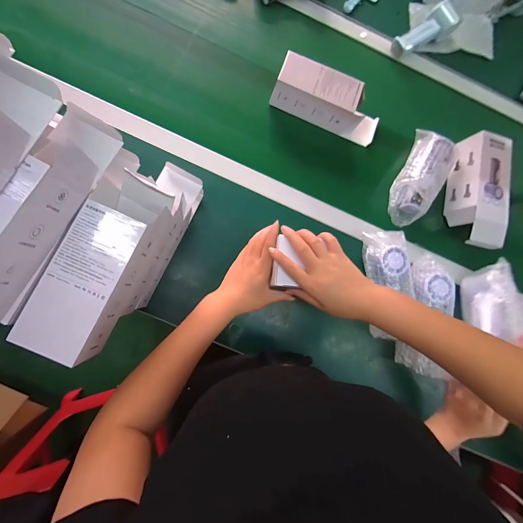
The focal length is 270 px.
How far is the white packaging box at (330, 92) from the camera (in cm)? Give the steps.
Opposite edges: (278, 76), (378, 121)
True size ≈ 22.7 cm
Apparent size = sqrt((378 - 278)^2 + (121 - 76)^2) = 110 px
Depth = focal length * true size / apparent size = 270 * 22.7 / 110 = 55.7 cm
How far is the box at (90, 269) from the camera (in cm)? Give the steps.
Opposite edges: (150, 184), (50, 360)
True size ≈ 24.0 cm
Apparent size = sqrt((150 - 50)^2 + (360 - 184)^2) = 202 px
Depth = focal length * true size / apparent size = 270 * 24.0 / 202 = 32.1 cm
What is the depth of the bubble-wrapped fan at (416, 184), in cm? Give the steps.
Opposite edges: (440, 135), (399, 227)
True size ≈ 20.9 cm
Apparent size = sqrt((440 - 399)^2 + (227 - 135)^2) = 101 px
Depth = focal length * true size / apparent size = 270 * 20.9 / 101 = 55.9 cm
